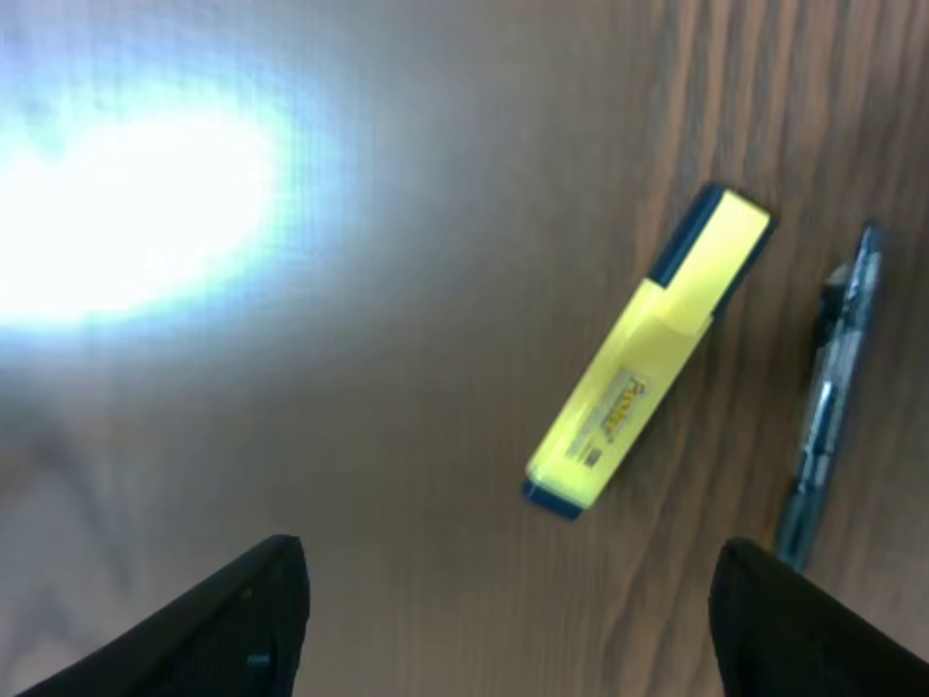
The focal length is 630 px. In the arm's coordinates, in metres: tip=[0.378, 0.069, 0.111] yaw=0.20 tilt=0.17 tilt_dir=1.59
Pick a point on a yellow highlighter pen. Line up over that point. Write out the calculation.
Yellow highlighter pen: pixel (720, 235)
Where the gripper would land: (491, 350)
Gap right in the picture ≈ 0.067 m
Gap up in the picture ≈ 0.040 m
Picture right, in the arm's axes = (cos(yaw), sin(yaw)) = (cos(0.20), sin(0.20)) = (0.980, 0.199)
Picture up, in the arm's axes = (-sin(yaw), cos(yaw)) = (-0.199, 0.980)
Move = gap right * picture right + gap up * picture up = 0.067 * (0.980, 0.199) + 0.040 * (-0.199, 0.980) = (0.058, 0.053) m
Target = tip + move = (0.378, 0.069) + (0.058, 0.053) = (0.436, 0.122) m
Distance to move = sqrt(0.058^2 + 0.053^2) = 0.079 m
Lined up before the move (within 0.02 m)? 0.079 >= 0.02, so no
